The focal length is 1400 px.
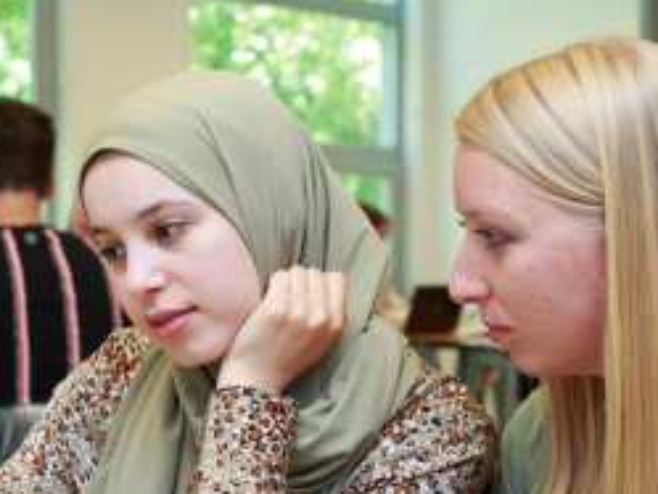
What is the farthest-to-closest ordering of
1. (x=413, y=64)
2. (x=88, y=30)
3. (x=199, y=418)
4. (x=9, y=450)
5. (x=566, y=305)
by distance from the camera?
(x=413, y=64) > (x=88, y=30) > (x=9, y=450) > (x=199, y=418) > (x=566, y=305)

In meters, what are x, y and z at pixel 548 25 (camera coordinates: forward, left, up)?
(7.42, -1.17, 1.18)

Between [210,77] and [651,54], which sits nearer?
[651,54]

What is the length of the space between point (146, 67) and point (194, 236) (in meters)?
5.07

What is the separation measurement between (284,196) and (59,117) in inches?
192

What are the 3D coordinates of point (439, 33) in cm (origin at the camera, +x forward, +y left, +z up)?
(795, -63, 121)

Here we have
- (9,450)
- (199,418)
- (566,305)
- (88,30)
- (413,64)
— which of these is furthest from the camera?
(413,64)

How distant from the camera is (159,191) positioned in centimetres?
135

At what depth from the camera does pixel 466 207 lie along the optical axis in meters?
1.20

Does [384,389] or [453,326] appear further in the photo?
[453,326]

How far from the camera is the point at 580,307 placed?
1162 mm

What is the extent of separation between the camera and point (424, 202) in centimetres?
792

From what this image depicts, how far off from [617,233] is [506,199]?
10 cm

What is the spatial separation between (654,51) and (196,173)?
45cm

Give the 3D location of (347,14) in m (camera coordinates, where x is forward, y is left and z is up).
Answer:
(7.57, -0.10, 1.24)

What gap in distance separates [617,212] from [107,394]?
0.64 metres

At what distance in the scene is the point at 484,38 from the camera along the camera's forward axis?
25.3 feet

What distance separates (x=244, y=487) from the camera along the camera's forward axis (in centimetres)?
123

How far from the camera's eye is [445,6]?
26.0 feet

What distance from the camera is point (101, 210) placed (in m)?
1.37

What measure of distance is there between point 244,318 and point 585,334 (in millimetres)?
354

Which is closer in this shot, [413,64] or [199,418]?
[199,418]

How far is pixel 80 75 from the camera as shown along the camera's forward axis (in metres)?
6.12
